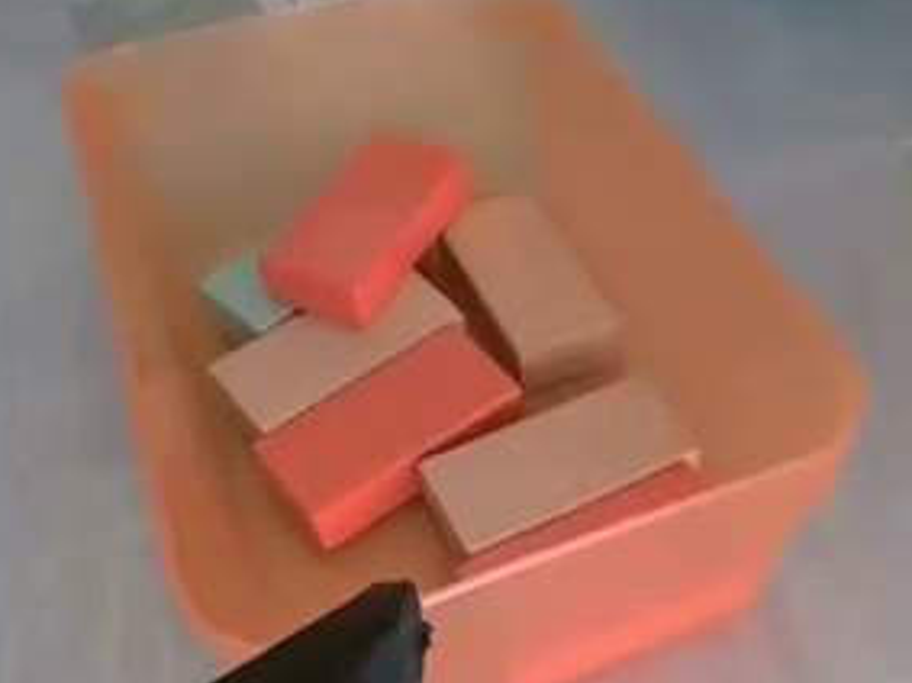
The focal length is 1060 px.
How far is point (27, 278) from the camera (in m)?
0.311
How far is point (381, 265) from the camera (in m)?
0.267
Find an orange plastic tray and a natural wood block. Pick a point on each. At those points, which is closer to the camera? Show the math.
Orange plastic tray: pixel (223, 111), depth ≈ 27.6 cm
Natural wood block: pixel (581, 449), depth ≈ 24.6 cm
Comparison: 24.6 < 27.6
Answer: natural wood block
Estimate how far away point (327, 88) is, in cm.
28.5
